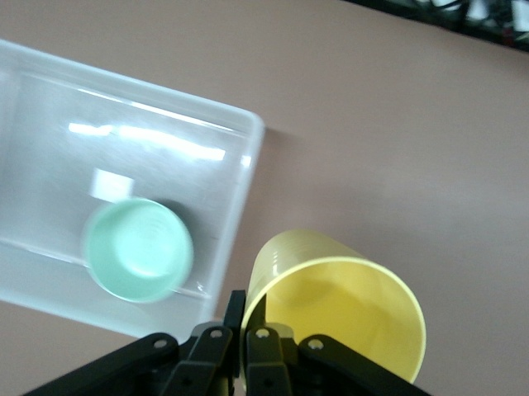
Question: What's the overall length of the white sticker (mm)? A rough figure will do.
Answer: ~50 millimeters

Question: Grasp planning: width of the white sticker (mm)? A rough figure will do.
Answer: ~35 millimeters

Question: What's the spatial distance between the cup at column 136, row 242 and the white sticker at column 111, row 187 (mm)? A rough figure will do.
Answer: ~75 millimeters

